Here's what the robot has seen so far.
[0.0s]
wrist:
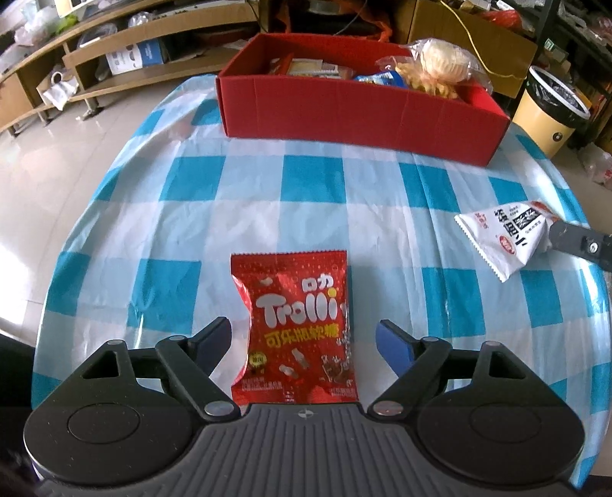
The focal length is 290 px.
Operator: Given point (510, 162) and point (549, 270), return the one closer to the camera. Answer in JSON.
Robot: {"value": "point (549, 270)"}
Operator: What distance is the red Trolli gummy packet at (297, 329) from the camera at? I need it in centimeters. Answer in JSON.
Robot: {"value_cm": 16.1}
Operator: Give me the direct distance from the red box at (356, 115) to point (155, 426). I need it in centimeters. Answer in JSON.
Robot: {"value_cm": 25.8}
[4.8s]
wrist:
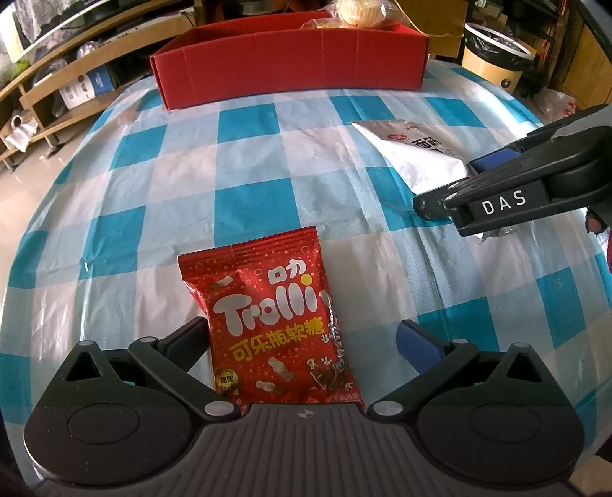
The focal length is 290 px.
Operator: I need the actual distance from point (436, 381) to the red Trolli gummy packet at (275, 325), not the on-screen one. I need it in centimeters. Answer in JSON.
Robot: {"value_cm": 8.5}
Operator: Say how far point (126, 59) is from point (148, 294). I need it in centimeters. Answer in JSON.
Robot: {"value_cm": 101.6}
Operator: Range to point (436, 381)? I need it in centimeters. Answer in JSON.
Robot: {"value_cm": 6.9}
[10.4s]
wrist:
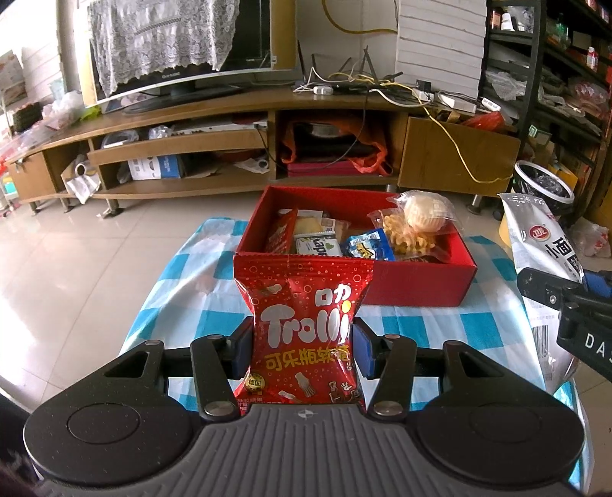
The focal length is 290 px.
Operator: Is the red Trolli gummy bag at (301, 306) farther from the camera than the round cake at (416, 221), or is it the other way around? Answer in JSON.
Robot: {"value": "round cake"}
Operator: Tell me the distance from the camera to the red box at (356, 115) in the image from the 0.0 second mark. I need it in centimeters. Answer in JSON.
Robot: {"value_cm": 23.1}
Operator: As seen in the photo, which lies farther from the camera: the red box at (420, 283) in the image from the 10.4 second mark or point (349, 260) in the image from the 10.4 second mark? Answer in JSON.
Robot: {"value": "red box at (420, 283) in the image from the 10.4 second mark"}
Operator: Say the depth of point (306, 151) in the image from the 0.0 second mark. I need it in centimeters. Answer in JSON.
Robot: {"value_cm": 25.7}
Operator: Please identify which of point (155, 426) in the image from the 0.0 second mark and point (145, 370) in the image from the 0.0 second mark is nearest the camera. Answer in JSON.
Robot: {"value": "point (155, 426) in the image from the 0.0 second mark"}
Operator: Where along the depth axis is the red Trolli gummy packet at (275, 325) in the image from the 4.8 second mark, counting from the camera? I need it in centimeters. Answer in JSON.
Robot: {"value_cm": 13.6}
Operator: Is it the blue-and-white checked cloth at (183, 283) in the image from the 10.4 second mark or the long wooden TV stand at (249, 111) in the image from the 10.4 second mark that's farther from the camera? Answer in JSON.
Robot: {"value": "long wooden TV stand"}
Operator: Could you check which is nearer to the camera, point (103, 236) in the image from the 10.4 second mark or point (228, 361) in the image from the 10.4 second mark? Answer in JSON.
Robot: {"value": "point (228, 361) in the image from the 10.4 second mark"}
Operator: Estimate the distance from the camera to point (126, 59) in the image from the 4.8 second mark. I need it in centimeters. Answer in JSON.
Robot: {"value_cm": 65.8}
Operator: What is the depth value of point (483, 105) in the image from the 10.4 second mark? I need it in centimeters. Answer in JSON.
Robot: {"value_cm": 80.6}
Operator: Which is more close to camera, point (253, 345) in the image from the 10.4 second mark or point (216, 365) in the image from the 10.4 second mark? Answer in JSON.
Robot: {"value": "point (216, 365) in the image from the 10.4 second mark"}
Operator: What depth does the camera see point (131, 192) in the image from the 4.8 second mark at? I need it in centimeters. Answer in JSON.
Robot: {"value_cm": 19.4}
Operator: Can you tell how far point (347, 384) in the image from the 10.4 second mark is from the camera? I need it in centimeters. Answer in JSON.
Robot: {"value_cm": 12.8}
